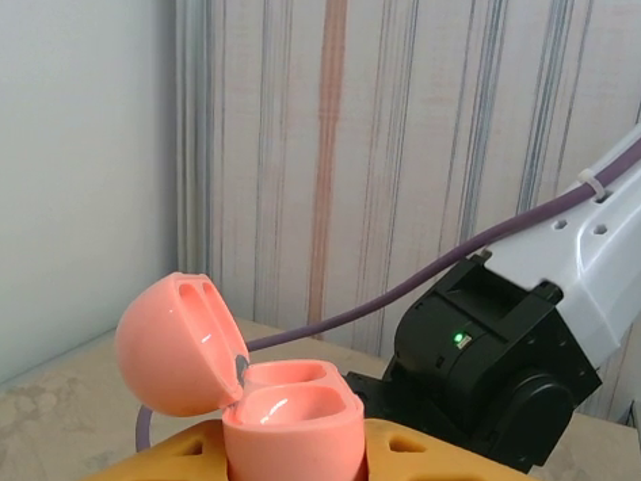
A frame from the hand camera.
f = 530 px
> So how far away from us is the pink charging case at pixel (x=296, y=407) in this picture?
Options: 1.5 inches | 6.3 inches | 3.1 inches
3.1 inches
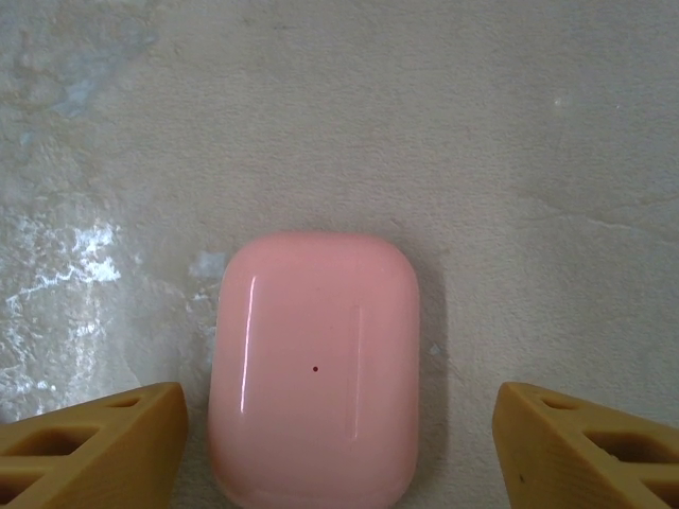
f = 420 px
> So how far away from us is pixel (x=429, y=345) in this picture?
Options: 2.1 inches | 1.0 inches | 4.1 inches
4.1 inches
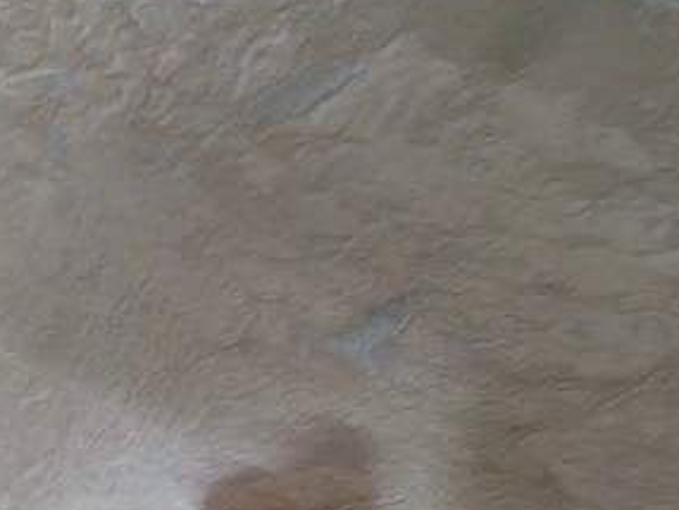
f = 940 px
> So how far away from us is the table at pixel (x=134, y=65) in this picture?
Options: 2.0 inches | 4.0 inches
4.0 inches
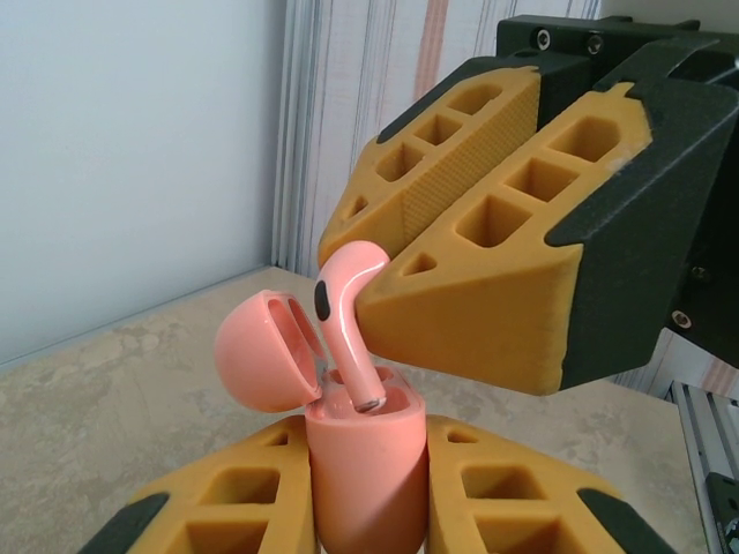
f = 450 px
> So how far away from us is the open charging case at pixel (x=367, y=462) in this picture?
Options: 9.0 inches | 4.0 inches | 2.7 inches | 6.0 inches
2.7 inches
